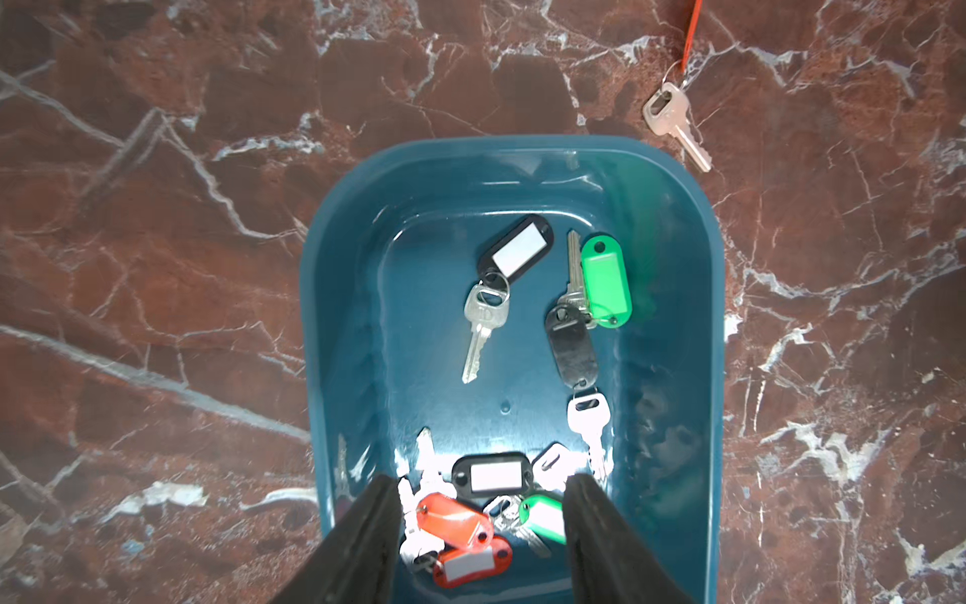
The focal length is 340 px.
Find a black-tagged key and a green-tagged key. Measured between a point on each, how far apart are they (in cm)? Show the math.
Black-tagged key: pixel (565, 328), depth ≈ 19.5 cm
Green-tagged key: pixel (601, 256), depth ≈ 19.3 cm
Offset in the image plane ≈ 4.3 cm
Depth offset = 19.5 - 19.3 = 0.2 cm
Distance = √(offset in the image plane² + depth offset²) = √(4.3² + 0.2²) = 4.3 cm
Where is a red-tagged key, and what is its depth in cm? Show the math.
Location: (464, 527)
Edge pixels: (418, 506), (490, 541)
Span in the image = √((490 - 418)² + (541 - 506)²) = 80 px
Real span ≈ 4.9 cm
Depth = focal length × real span / span in the image = 340 × 4.9 / 80 = 20.8 cm
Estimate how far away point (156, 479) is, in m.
0.19
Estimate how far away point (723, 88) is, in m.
0.20
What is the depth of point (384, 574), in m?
0.08
